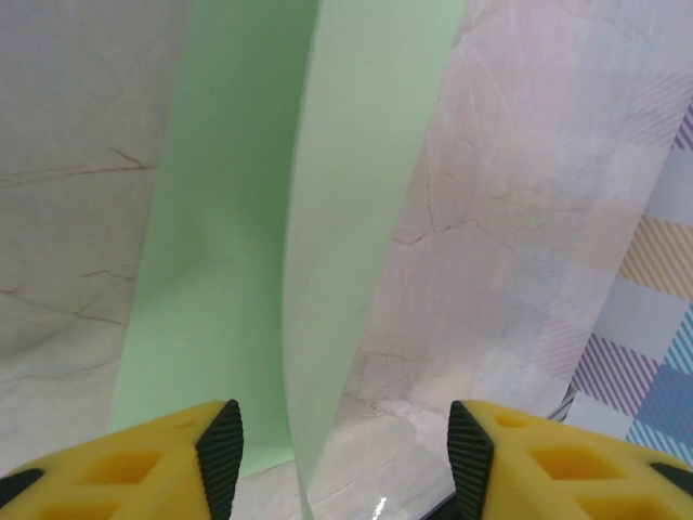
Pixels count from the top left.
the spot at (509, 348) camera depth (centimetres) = 34.0
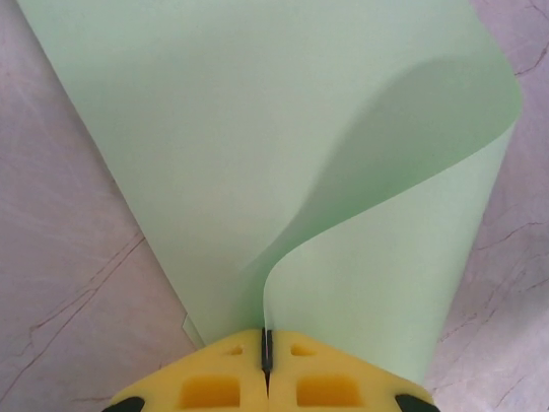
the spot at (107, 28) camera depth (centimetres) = 7.2
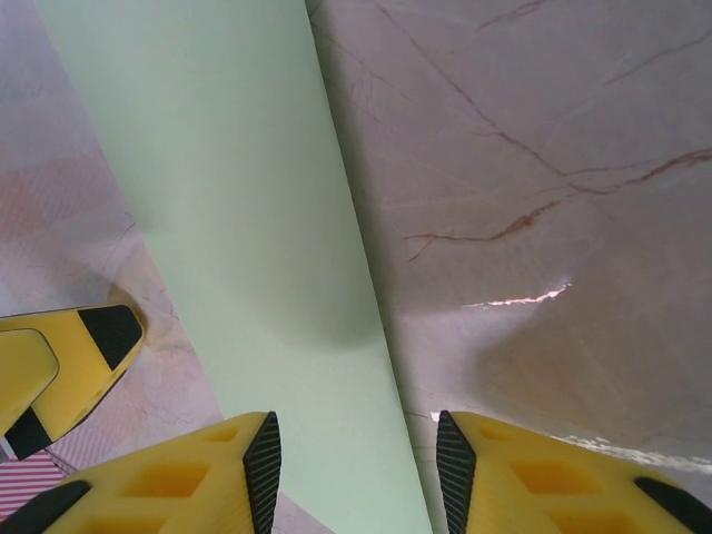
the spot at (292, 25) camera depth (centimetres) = 8.0
